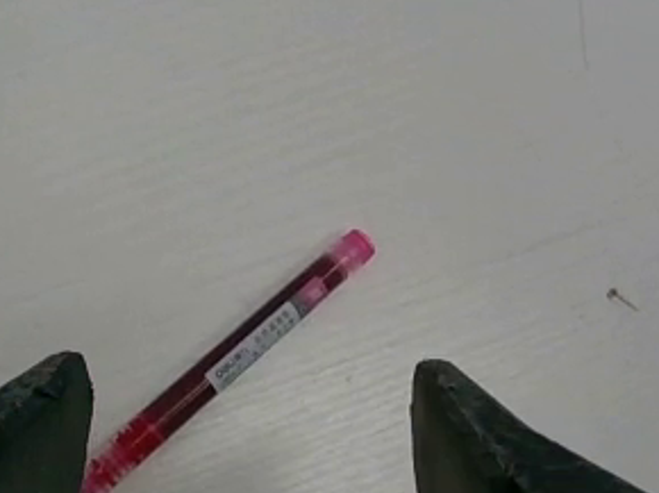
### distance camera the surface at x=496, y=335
Relative to the camera, the surface at x=496, y=335 sits at a depth of 9.9 inches.

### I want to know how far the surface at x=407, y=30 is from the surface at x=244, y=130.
The Euclidean distance from the surface at x=407, y=30 to the surface at x=244, y=130 measures 2.4 inches.

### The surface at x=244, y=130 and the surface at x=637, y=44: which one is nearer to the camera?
In this photo, of the surface at x=244, y=130 and the surface at x=637, y=44, the one closer to the camera is the surface at x=244, y=130.

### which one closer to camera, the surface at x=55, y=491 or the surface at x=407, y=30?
Of the surface at x=55, y=491 and the surface at x=407, y=30, the shallower in depth is the surface at x=55, y=491.

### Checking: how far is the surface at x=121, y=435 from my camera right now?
The surface at x=121, y=435 is at a depth of 8.6 inches.

